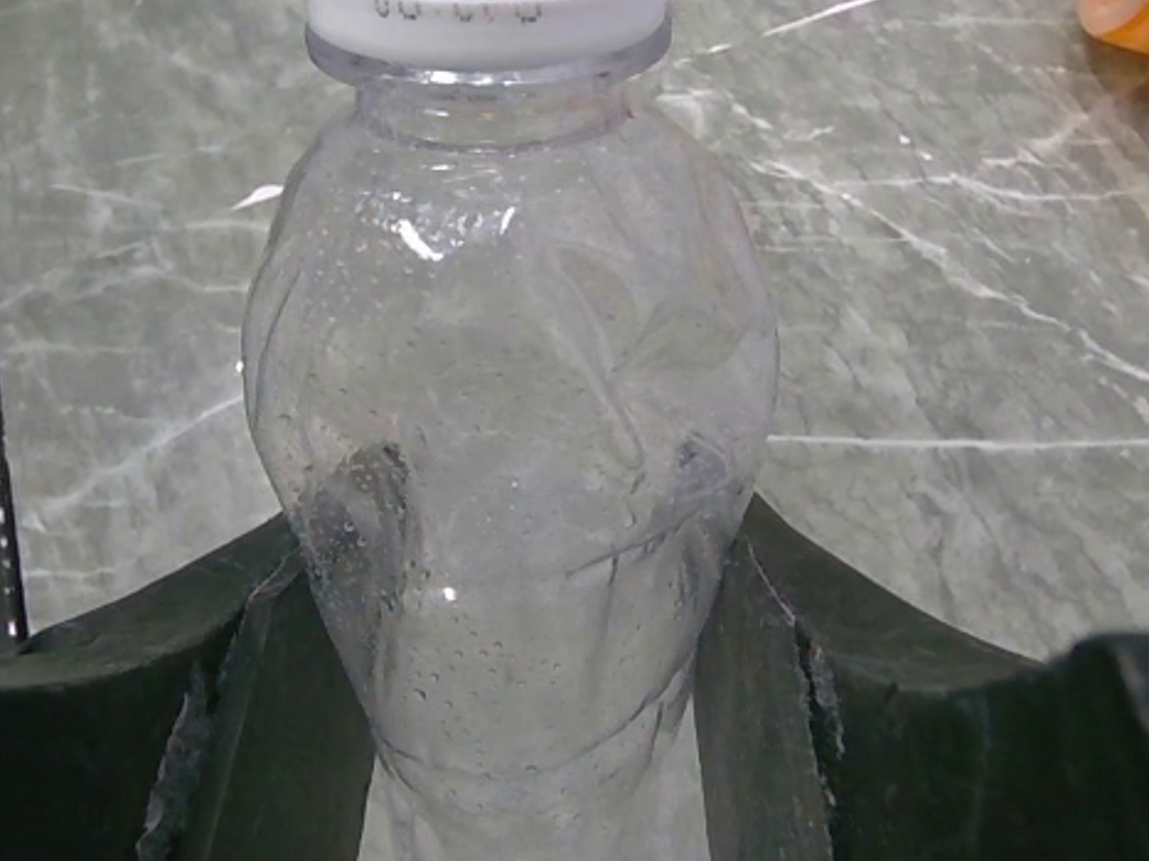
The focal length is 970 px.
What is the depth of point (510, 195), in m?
0.081
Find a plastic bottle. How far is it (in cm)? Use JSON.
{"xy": [510, 330], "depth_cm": 8.1}
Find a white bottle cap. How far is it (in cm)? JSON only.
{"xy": [488, 35], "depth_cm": 7.3}
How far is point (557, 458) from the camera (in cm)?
8.4
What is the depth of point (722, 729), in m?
0.102
